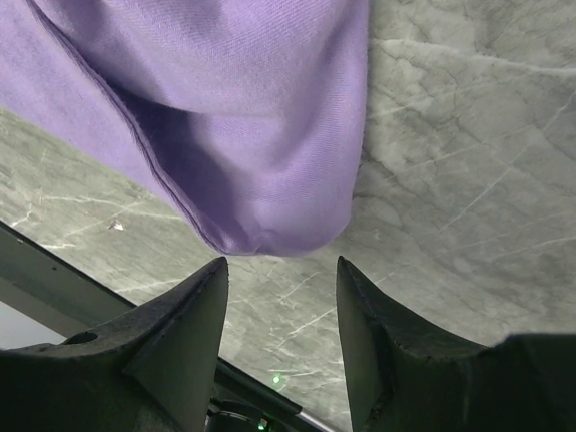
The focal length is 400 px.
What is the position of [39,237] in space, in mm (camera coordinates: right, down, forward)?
(-155, 13, 246)

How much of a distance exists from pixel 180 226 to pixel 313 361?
0.123 meters

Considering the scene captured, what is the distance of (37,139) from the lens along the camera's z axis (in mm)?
184

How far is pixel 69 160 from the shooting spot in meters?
0.187

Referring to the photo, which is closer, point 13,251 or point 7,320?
point 13,251

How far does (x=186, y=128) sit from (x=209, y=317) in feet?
0.209

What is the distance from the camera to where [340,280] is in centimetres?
13.3

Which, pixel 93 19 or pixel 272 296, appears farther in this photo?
pixel 272 296

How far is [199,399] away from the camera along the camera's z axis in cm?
10.7

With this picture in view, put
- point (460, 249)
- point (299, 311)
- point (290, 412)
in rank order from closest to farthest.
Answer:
point (460, 249), point (299, 311), point (290, 412)

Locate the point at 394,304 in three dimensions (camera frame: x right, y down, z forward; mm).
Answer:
(27, 22, 98)

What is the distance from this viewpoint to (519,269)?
150 millimetres

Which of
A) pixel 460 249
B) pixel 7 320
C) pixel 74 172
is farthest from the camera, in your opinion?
pixel 7 320

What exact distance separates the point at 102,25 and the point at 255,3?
0.042 meters

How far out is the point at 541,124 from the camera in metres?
0.112

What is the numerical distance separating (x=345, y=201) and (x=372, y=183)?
0.012 metres

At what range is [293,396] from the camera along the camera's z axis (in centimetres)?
29.5

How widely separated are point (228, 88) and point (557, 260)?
0.430 ft

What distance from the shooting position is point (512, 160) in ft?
0.401

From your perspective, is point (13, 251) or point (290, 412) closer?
point (13, 251)

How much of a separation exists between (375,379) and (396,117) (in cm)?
8.2

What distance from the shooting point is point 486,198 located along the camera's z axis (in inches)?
5.28

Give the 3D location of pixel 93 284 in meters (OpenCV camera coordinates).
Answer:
(-0.131, 0.046, 0.266)
